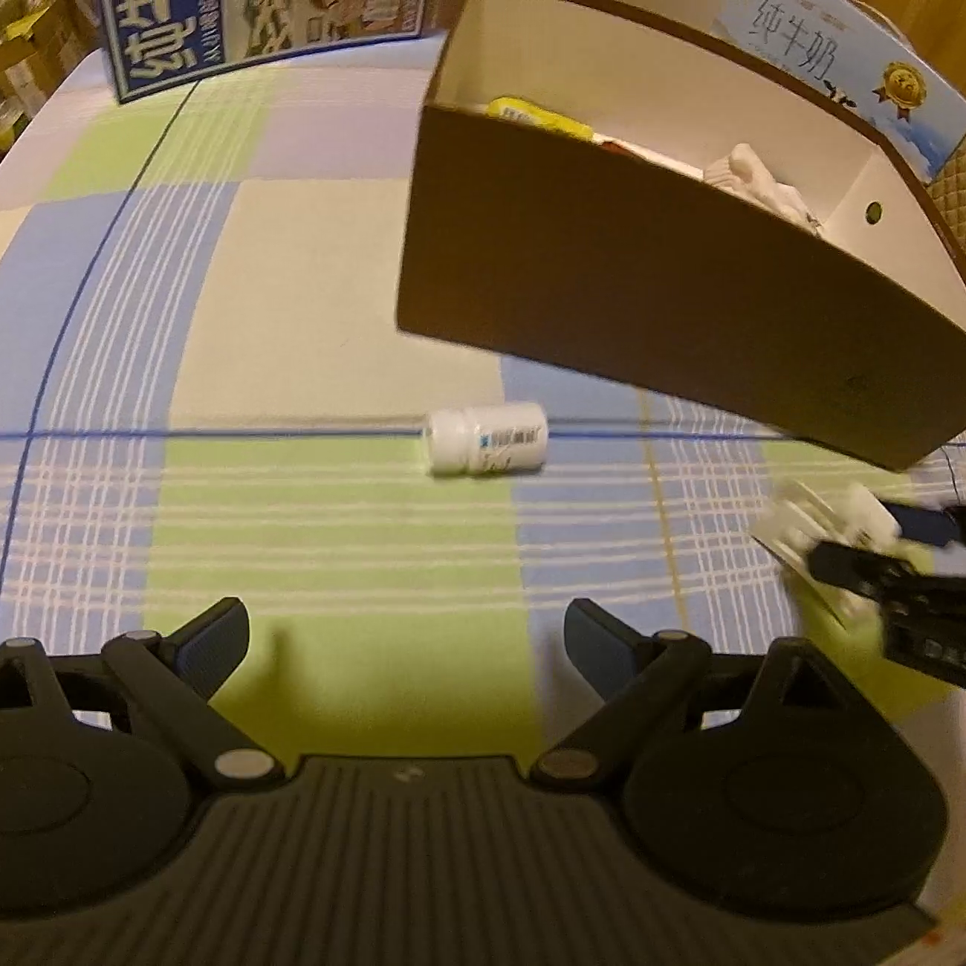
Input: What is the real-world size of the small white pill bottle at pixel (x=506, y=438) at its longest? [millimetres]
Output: 49 millimetres
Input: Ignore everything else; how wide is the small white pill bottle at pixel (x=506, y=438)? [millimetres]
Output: 27 millimetres
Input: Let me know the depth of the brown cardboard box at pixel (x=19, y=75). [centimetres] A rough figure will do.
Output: 56 centimetres
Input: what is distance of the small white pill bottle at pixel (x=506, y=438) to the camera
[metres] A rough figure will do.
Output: 0.21 metres
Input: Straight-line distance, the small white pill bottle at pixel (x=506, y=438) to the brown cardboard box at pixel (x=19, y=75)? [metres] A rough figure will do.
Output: 0.99 metres
